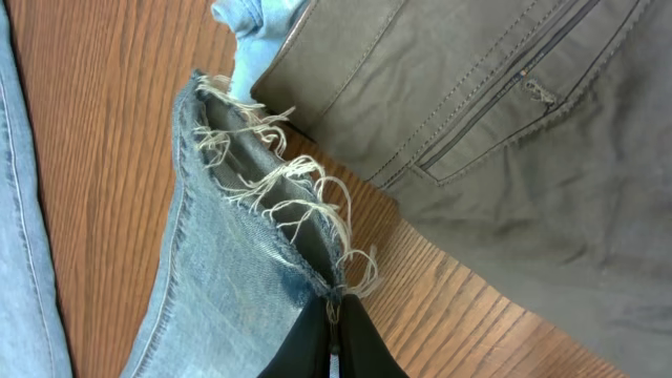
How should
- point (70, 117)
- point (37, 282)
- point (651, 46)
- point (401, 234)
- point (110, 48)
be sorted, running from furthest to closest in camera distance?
point (37, 282) > point (70, 117) > point (110, 48) > point (401, 234) > point (651, 46)

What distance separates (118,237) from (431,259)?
281mm

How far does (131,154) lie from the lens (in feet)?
0.925

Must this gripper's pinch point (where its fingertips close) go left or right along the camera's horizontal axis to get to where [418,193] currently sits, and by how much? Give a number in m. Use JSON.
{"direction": "right", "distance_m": 0.048}

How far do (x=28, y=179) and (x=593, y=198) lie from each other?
45.3 cm

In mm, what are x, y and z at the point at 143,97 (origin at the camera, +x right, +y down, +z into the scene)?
(-146, -70, 261)

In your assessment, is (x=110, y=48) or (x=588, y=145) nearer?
(x=588, y=145)

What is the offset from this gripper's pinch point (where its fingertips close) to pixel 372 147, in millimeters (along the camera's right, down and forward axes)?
(22, -57, 92)

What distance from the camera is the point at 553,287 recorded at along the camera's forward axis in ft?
0.627

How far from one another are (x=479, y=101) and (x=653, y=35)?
0.069 metres

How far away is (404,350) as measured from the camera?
0.858 feet

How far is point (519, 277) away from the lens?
0.636ft

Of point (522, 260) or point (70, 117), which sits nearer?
point (522, 260)

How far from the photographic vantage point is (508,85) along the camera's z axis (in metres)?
0.157

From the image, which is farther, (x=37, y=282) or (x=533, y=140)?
(x=37, y=282)

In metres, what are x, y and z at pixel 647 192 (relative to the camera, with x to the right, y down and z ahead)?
(0.144, 0.002, 0.155)

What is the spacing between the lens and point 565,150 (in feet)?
0.523

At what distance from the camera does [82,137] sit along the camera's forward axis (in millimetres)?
292

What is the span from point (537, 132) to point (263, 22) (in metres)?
0.152

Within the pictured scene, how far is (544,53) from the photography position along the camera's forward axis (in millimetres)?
149

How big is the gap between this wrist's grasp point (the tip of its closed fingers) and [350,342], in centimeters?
2.9

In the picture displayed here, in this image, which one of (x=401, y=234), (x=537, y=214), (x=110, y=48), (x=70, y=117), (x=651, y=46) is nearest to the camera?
(x=651, y=46)

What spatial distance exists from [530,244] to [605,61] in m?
0.092

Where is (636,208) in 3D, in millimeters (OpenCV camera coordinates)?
(142, 10, 158)

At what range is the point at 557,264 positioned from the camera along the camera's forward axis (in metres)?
0.181

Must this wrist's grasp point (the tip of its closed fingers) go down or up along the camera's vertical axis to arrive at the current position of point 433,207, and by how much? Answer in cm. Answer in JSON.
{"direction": "up", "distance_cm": 2.4}

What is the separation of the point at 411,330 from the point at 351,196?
11.2cm
